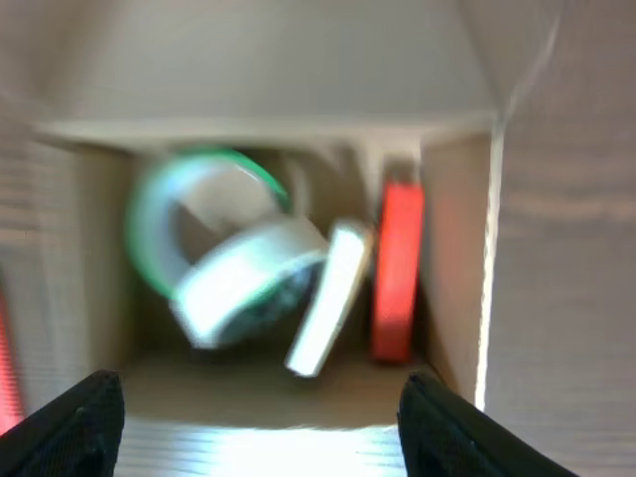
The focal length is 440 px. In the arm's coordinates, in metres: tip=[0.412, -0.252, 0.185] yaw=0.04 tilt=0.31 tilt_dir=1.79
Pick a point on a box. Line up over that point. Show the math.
Box: pixel (356, 88)
Where the gripper would land: (268, 276)
Error right in the image ≈ 0.036 m
Error up in the image ≈ 0.085 m
Image right, in the arm's axes = (cos(yaw), sin(yaw)) = (cos(0.04), sin(0.04)) = (0.999, 0.040)
Image up, in the arm's axes = (-sin(yaw), cos(yaw)) = (-0.040, 0.999)
Move = error right × image right + error up × image up = 0.036 × (0.999, 0.040) + 0.085 × (-0.040, 0.999) = (0.033, 0.086) m
Goal = tip + move = (0.412, -0.252) + (0.033, 0.086) = (0.445, -0.166) m
Distance to move = √(0.033² + 0.086²) = 0.092 m
Lined up to begin with (within 0.02 m)? 0.092 ≥ 0.02, so no
